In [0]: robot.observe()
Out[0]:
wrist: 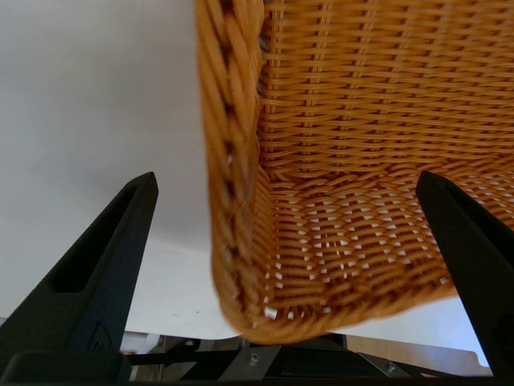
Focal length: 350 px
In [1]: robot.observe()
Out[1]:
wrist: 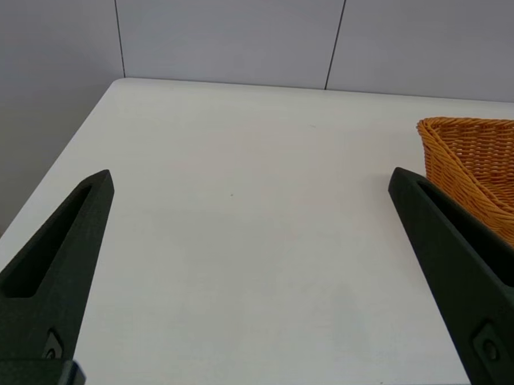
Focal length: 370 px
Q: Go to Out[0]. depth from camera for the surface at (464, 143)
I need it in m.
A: About 0.208 metres.
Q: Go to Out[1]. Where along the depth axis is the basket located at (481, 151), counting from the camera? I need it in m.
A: It's about 0.507 metres away.
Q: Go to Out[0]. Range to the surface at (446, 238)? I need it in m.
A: Somewhere near 0.102 metres.
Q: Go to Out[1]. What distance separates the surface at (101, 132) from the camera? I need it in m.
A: 0.534 metres or so.
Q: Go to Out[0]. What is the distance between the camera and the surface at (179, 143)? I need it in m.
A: Approximately 0.185 metres.
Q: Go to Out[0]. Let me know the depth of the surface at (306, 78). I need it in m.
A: The camera is 0.169 metres from the surface at (306, 78).
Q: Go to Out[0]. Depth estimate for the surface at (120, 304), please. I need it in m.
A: Maybe 0.088 metres.
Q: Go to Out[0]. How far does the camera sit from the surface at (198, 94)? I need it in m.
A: 0.174 metres, roughly.
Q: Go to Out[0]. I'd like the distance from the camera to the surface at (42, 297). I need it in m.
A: Looks like 0.072 metres.
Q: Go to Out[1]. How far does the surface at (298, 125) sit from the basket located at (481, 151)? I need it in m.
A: ~0.259 metres
